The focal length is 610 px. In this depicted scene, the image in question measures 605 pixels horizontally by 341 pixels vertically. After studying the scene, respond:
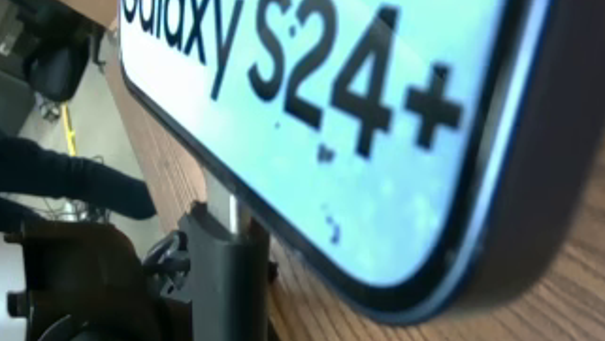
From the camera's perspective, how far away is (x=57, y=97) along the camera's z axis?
3531mm

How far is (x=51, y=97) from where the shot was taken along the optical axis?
3.524 meters

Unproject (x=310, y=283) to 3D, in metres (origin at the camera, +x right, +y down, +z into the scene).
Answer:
(0.004, 0.074, 0.394)

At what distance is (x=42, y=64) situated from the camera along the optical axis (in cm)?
355.3

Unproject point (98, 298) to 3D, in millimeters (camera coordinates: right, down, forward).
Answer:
(-99, 62, 284)

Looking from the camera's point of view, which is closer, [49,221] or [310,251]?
[310,251]

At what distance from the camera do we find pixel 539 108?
3.0 cm

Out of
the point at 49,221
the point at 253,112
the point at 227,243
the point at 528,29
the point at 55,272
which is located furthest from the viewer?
the point at 49,221

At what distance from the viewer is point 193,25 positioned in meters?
0.062

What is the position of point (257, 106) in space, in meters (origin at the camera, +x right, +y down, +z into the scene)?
(-0.004, -0.005, 0.050)

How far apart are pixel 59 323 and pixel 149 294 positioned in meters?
0.054

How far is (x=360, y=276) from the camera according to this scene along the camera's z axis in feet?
0.123

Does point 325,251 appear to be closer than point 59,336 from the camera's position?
Yes

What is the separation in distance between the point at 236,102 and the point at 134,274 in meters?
0.277

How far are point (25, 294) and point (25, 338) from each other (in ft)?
0.071

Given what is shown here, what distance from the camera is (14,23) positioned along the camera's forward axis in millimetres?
3562

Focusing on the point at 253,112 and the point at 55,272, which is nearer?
the point at 253,112

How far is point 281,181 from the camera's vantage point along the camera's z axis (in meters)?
0.046

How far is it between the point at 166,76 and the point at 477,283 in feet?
0.156

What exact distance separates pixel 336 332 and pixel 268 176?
33.0cm

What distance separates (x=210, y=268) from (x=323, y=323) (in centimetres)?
30.7

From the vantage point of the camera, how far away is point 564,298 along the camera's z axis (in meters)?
0.279

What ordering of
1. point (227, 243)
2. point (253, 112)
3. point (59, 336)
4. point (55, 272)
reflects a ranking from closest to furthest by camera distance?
point (253, 112) < point (227, 243) < point (59, 336) < point (55, 272)
